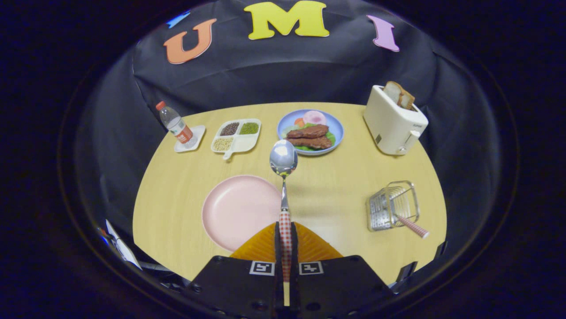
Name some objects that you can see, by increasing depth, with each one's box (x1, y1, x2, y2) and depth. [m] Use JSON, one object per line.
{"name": "metal wire basket", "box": [366, 181, 420, 231], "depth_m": 0.268}
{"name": "white toaster", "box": [363, 86, 428, 155], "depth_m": 0.282}
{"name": "pink plate", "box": [202, 175, 281, 252], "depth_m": 0.301}
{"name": "grilled meat", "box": [286, 136, 332, 149], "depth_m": 0.367}
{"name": "grilled meat", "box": [286, 124, 329, 139], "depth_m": 0.390}
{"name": "white divided dish", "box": [210, 119, 261, 160], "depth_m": 0.419}
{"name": "blue plate", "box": [277, 109, 344, 156], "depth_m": 0.432}
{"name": "white divided dish", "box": [174, 125, 206, 153], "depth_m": 0.483}

